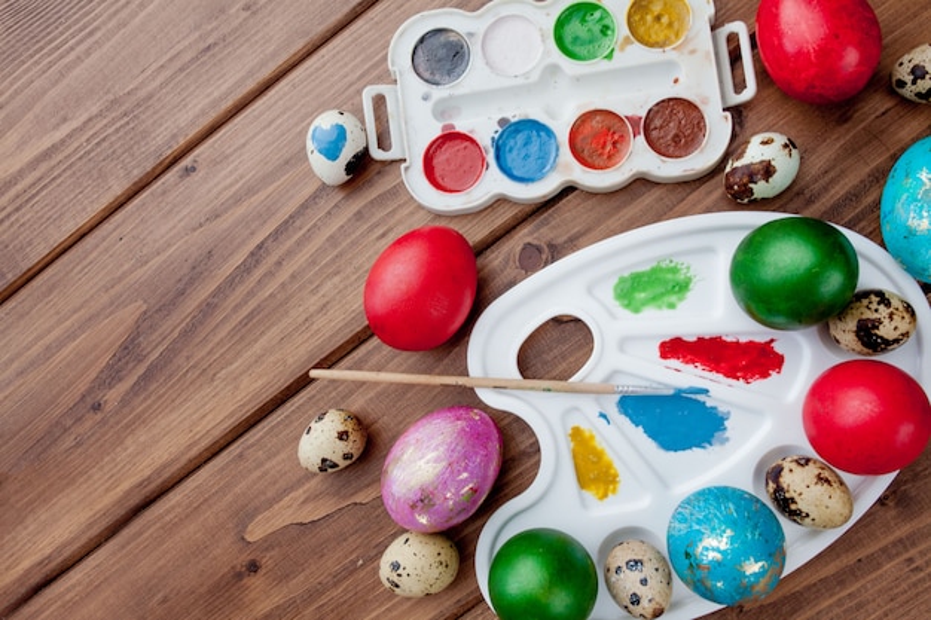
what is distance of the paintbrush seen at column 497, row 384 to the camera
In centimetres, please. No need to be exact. 48
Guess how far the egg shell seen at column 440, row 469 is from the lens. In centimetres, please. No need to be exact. 46
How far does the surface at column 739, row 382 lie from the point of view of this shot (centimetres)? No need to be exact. 48
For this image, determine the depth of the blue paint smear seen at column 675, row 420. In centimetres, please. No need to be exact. 48
